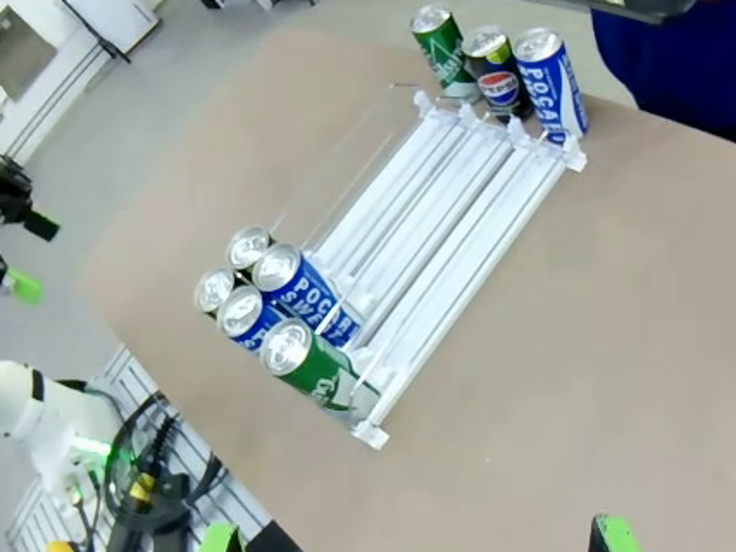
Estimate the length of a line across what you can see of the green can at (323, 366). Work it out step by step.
Actual size ≈ 4.6 cm
Opposite edges: (304, 392), (337, 350)
Apparent size = sqrt((337 - 304)^2 + (392 - 350)^2) = 53 px
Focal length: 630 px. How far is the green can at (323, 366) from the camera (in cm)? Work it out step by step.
Depth = focal length * actual size / apparent size = 630 * 4.6 / 53 = 54.7 cm
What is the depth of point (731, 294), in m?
0.530
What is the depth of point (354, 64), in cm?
88.7
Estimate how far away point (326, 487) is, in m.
0.611
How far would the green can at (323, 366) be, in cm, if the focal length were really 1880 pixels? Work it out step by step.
Depth = focal length * actual size / apparent size = 1880 * 4.6 / 53 = 163.2 cm
